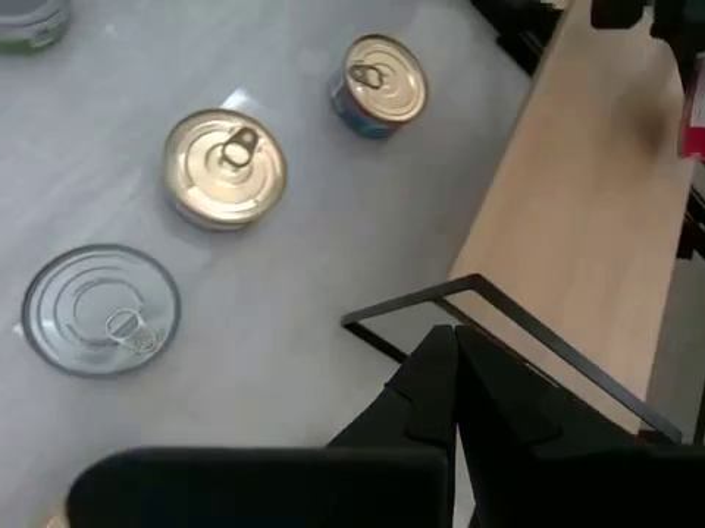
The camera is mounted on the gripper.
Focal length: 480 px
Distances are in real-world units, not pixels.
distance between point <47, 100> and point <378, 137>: 10.2in
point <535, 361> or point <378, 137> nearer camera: Point <535, 361>
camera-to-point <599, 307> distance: 13.7in
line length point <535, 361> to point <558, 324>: 1.4in
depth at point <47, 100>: 14.1in
